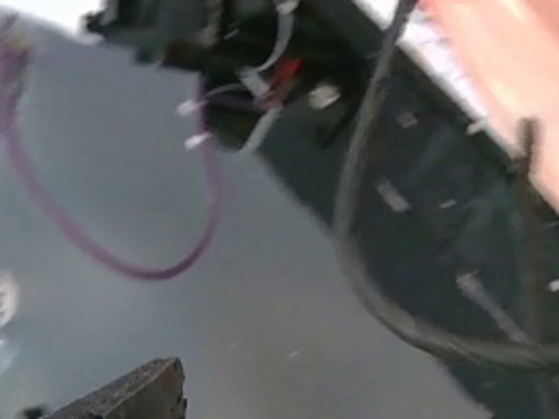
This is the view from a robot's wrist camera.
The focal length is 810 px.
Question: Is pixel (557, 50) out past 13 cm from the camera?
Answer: yes

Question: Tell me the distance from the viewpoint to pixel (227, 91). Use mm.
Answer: 617 mm

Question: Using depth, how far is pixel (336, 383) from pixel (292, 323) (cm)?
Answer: 5.7 cm

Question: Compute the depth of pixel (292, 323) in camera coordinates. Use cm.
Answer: 59.9 cm

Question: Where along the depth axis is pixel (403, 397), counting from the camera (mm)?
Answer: 529 mm

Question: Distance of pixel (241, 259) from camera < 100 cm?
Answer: yes

